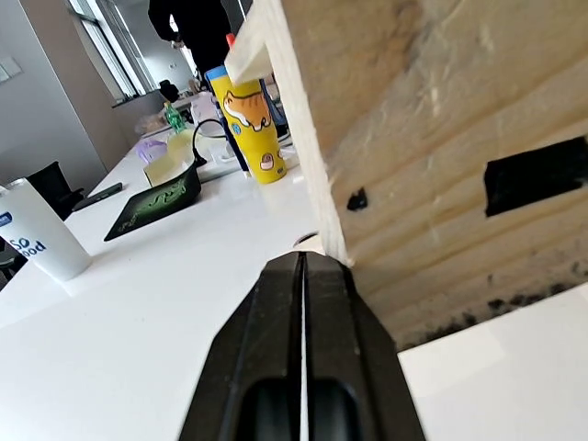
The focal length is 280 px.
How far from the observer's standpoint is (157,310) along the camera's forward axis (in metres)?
0.350

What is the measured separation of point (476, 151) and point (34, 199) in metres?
0.651

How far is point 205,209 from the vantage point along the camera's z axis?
576 mm

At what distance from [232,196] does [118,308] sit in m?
0.299

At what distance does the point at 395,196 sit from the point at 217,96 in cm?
51.0

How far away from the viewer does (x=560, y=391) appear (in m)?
0.167

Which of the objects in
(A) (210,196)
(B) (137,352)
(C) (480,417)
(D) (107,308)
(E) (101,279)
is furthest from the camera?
(A) (210,196)

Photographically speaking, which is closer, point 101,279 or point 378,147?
point 378,147

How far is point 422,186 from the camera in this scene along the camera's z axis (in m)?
0.077

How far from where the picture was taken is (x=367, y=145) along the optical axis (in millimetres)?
73

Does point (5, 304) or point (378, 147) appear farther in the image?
point (5, 304)

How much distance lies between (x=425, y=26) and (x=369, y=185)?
4.0 centimetres

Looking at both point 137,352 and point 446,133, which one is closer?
point 446,133

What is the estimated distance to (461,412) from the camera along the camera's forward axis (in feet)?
0.574

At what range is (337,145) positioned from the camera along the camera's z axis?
72 millimetres

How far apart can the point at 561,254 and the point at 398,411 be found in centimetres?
8.2

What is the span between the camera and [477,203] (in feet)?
0.262

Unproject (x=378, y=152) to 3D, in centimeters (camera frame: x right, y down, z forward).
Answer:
(2.1, -2.3, 7.3)

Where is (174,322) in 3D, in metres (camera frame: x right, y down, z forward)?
(-0.146, 0.095, 0.322)

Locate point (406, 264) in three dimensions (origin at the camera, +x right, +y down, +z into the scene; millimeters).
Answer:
(32, 7, 84)

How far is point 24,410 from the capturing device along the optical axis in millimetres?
282

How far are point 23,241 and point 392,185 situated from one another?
2.031 ft

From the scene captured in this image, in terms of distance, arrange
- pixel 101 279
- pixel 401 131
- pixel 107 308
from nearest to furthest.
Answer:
pixel 401 131, pixel 107 308, pixel 101 279
